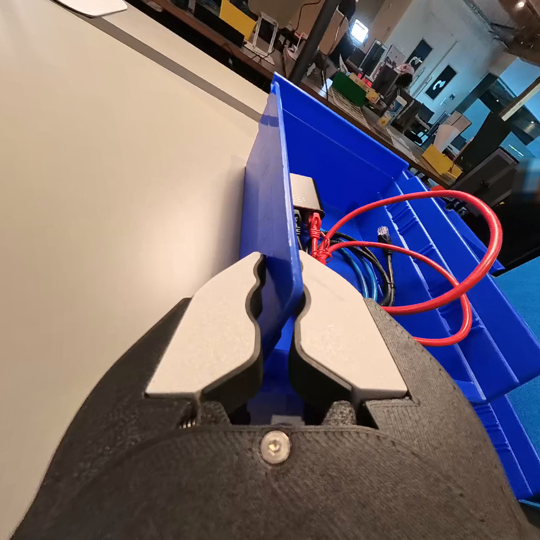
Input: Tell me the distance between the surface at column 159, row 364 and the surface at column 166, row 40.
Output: 596 mm
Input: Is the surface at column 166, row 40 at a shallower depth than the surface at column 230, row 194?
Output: No
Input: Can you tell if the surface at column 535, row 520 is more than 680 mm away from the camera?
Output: No
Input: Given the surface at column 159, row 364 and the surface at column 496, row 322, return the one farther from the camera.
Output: The surface at column 496, row 322
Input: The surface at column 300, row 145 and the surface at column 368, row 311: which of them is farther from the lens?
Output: The surface at column 300, row 145
